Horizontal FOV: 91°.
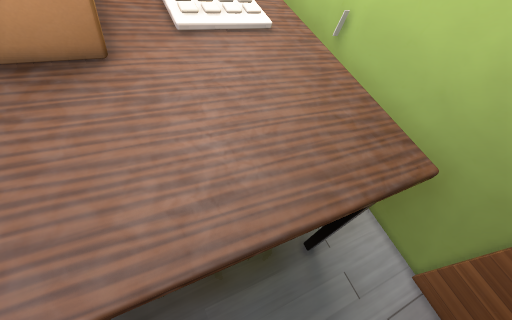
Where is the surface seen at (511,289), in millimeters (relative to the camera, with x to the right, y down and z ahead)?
(892, 452, 886)

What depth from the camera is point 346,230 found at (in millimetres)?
1309

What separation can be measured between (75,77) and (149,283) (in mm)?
467

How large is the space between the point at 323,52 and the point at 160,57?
1.719 ft

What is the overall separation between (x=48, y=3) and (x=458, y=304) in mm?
1639

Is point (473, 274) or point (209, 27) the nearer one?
point (209, 27)

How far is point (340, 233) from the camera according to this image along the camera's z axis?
129.1 centimetres

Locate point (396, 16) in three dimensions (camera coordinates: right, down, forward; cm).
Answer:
(57.9, -59.1, 104.4)

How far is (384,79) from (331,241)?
80.5 centimetres

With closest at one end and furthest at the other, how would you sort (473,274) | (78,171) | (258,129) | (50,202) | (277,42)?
1. (50,202)
2. (78,171)
3. (258,129)
4. (277,42)
5. (473,274)

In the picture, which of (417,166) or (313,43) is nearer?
(417,166)

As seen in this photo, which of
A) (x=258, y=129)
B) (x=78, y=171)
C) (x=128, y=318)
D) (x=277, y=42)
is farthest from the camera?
(x=128, y=318)

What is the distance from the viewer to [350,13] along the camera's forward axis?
1232 mm

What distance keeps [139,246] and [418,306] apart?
1.324 metres

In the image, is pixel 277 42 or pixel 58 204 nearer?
pixel 58 204

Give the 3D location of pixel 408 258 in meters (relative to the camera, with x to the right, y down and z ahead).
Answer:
(0.759, 0.491, 1.263)

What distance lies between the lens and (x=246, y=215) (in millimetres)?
454

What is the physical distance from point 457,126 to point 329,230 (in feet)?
2.011

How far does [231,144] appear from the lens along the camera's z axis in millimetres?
540

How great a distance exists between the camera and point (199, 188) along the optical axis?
464mm

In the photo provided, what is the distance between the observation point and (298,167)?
544 millimetres

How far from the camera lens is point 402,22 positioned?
3.376ft

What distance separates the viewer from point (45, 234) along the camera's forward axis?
36.8cm
